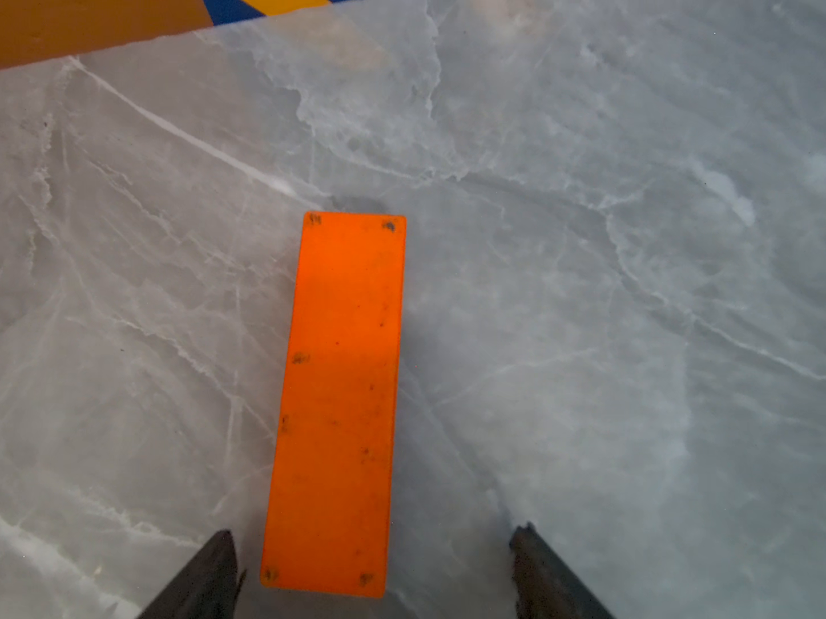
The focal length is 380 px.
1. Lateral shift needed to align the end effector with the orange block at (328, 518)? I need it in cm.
For the fingers to line up with the orange block at (328, 518), the hand should shift 1.2 centimeters to the left.
